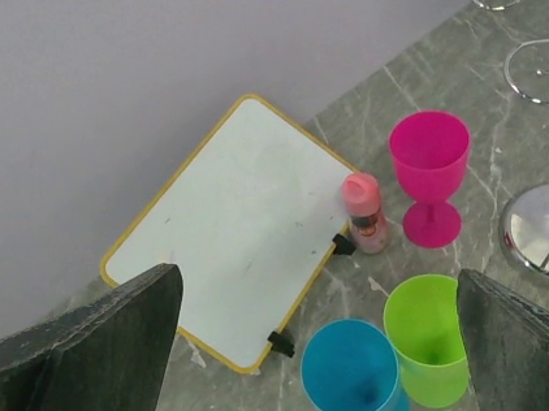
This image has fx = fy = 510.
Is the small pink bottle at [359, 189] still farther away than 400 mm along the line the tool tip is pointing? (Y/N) N.
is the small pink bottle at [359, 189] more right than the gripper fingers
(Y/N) Y.
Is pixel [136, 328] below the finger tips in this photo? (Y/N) Y.
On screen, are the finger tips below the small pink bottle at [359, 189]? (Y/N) Y.
